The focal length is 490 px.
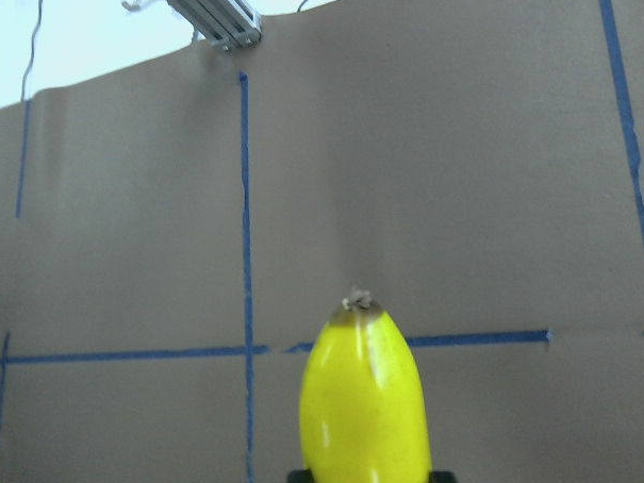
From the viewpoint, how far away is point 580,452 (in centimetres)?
40.6

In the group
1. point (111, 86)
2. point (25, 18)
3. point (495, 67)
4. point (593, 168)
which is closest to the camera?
point (593, 168)

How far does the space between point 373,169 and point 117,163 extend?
0.37 metres

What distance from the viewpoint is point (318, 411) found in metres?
0.14

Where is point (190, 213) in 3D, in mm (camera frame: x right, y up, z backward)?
(-164, 35, -614)

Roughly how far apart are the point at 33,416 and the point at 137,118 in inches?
16.59

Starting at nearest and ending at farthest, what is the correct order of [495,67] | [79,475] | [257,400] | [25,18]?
[495,67]
[257,400]
[79,475]
[25,18]

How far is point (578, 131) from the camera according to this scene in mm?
453

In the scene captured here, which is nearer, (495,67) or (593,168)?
(593,168)

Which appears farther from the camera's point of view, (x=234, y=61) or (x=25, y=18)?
(x=25, y=18)

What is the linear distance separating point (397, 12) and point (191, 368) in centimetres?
46.9

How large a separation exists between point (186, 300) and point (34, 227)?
1.001ft

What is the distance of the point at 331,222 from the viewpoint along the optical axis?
21.07 inches

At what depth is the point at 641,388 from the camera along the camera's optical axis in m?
0.40

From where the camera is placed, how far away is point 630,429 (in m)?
0.40

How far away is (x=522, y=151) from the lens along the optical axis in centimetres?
46.9

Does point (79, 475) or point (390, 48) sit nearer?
point (390, 48)

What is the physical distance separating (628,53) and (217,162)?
45.0cm

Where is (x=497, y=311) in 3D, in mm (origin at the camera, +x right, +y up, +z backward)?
(161, -64, -452)

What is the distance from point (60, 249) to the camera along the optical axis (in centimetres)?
69.4

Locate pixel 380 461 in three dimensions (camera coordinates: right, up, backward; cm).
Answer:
(1.6, -5.9, -13.3)

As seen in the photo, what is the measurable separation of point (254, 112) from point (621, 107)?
1.281 feet

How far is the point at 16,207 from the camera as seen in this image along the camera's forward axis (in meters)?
0.75
